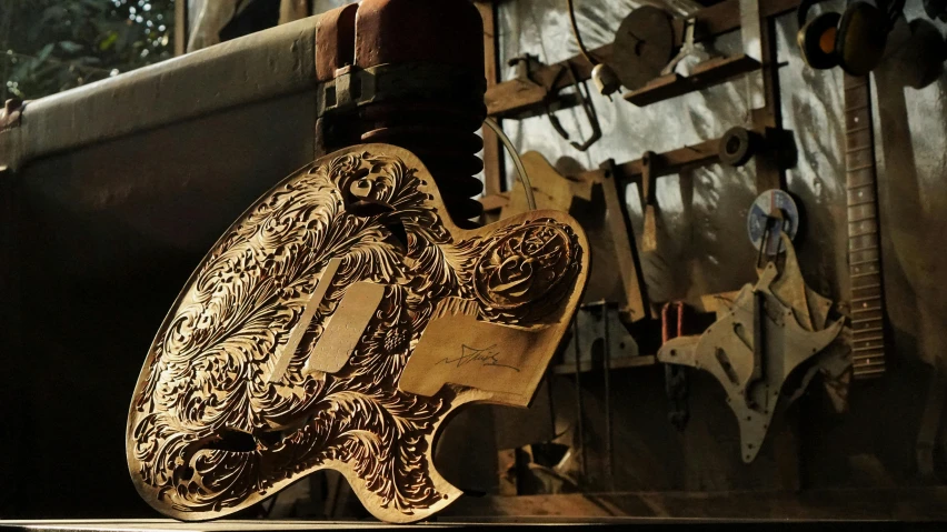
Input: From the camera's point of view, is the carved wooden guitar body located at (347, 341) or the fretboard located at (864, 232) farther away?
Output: the fretboard
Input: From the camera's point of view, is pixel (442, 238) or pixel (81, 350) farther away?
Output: pixel (81, 350)
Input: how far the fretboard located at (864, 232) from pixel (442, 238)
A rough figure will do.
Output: 1.1 meters
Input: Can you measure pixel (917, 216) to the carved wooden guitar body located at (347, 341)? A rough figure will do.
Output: 1.1 meters
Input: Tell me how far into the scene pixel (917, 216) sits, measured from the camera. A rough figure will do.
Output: 2.3 meters
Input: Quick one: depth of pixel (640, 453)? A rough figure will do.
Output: 2.6 meters
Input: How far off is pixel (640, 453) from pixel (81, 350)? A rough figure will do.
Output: 1.1 meters
